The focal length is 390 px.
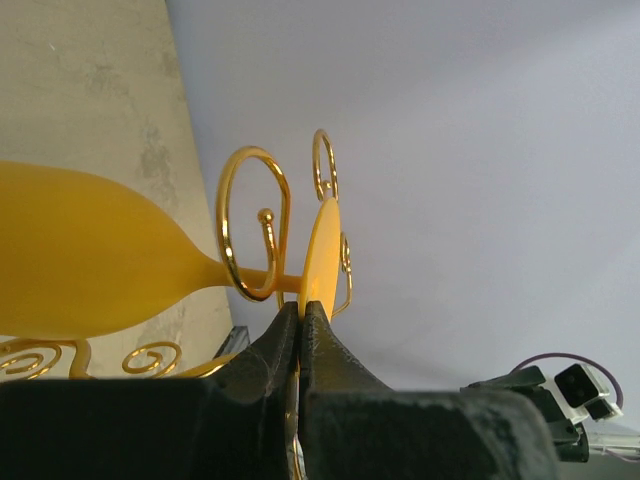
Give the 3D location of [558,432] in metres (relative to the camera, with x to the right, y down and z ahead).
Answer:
(0.261, 0.212, 0.430)

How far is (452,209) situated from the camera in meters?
0.751

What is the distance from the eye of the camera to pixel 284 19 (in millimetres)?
684

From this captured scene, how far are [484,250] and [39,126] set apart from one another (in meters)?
0.731

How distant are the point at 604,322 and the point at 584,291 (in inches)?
3.34

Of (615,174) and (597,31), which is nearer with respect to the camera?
(597,31)

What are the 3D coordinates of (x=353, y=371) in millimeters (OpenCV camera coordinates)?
(6, 27, 81)

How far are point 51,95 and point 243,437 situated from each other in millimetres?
519

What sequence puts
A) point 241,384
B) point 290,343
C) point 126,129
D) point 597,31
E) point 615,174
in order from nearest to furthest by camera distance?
point 241,384
point 290,343
point 126,129
point 597,31
point 615,174

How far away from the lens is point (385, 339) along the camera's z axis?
0.878m

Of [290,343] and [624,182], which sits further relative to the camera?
[624,182]

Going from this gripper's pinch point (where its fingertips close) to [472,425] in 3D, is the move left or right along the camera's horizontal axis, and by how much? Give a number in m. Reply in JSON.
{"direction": "right", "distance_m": 0.020}

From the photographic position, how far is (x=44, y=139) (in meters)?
0.419

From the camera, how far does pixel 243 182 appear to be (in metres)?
0.800

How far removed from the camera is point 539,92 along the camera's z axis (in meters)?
0.657

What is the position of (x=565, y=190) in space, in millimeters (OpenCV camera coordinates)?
(440, -97, 705)

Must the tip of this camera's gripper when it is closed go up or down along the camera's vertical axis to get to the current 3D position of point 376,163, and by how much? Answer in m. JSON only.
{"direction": "up", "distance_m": 0.178}

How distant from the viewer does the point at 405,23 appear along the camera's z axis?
25.86 inches

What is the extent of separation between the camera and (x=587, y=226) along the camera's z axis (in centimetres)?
72.1

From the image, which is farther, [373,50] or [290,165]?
[290,165]

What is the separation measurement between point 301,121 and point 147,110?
0.271 m

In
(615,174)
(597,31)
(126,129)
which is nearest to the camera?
(126,129)

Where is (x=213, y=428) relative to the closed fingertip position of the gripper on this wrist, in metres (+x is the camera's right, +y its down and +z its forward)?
(-0.003, -0.007, -0.111)

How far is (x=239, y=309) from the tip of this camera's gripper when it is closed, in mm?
809

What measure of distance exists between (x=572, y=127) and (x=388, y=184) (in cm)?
33.0

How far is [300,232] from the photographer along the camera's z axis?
0.821m

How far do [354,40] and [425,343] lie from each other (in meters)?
0.633
